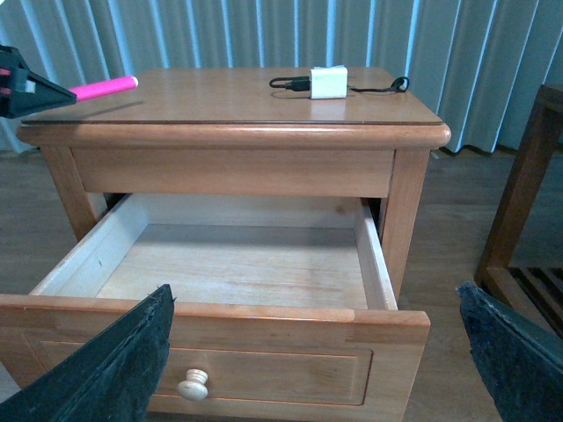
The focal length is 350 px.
Query: Does the drawer at (220, 325) appear on the right-hand side relative to the gripper?
Result: No
Query: how far till the fingertips are even with the drawer at (220, 325)
(Unit: cm) Tell me briefly.
Result: Estimated 10.9 cm.
